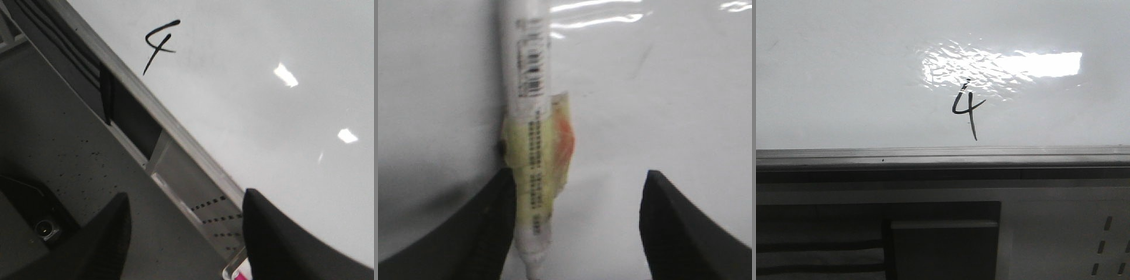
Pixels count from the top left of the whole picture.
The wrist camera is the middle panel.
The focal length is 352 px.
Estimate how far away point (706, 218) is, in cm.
8.6
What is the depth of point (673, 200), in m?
0.09
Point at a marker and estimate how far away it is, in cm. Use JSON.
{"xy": [526, 116], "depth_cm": 11.1}
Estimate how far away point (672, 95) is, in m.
0.16
